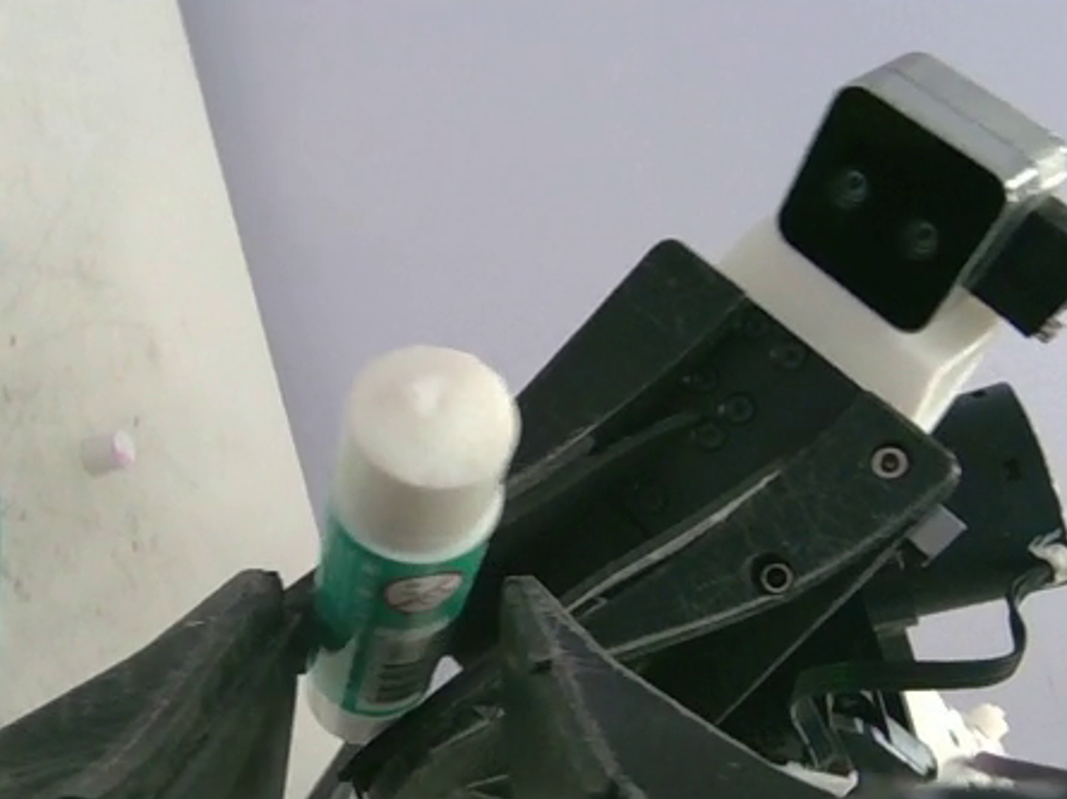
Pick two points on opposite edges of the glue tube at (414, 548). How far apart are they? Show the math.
Actual size ≈ 1.8 cm
Endpoints: (325, 532), (481, 561)
Apparent size = √((481 - 325)² + (561 - 532)²) = 159 px
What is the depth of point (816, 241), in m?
0.221
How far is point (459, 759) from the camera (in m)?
0.160
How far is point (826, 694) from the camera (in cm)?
31.0
